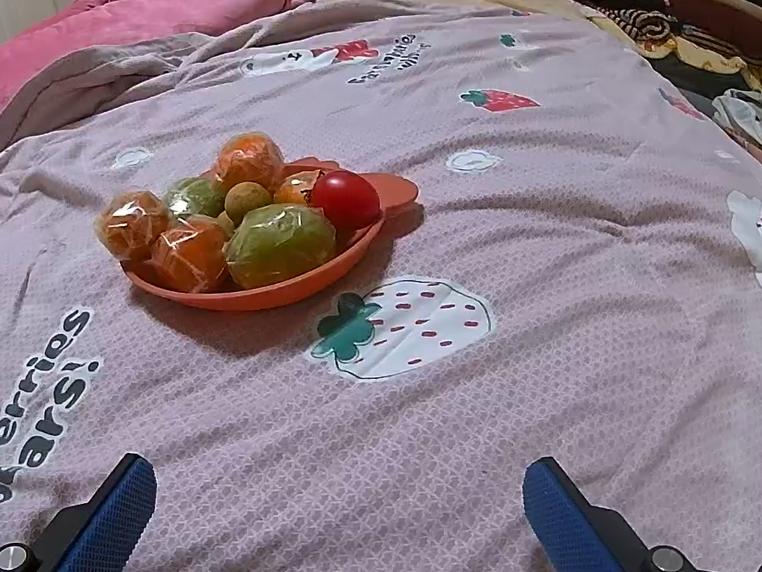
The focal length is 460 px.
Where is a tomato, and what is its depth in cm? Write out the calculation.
Location: (345, 198)
Opposite edges: (321, 176), (373, 223)
Size in the image = sqrt((373 - 321)**2 + (223 - 176)**2) = 70 px
Actual size ~ 3.4 cm
Depth = focal length * actual size / size in the image = 460 * 3.4 / 70 = 22.3 cm
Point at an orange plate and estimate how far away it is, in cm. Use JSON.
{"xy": [395, 191], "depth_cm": 23.4}
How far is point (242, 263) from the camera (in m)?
0.201
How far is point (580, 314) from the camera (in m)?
0.191
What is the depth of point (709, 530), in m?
0.121
